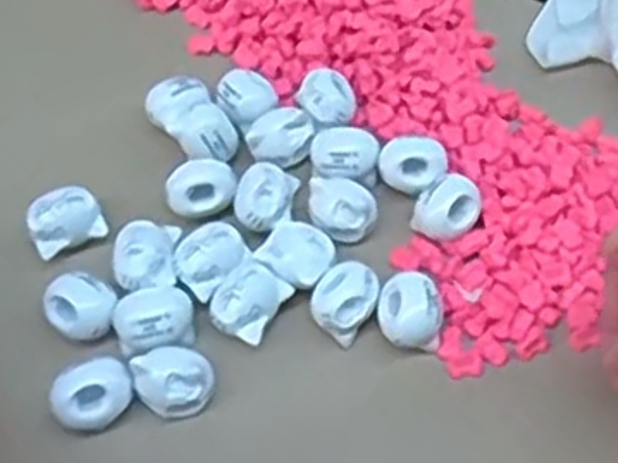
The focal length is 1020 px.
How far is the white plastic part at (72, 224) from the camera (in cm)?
37.4
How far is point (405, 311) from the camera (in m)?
0.34
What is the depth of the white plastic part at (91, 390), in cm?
33.3
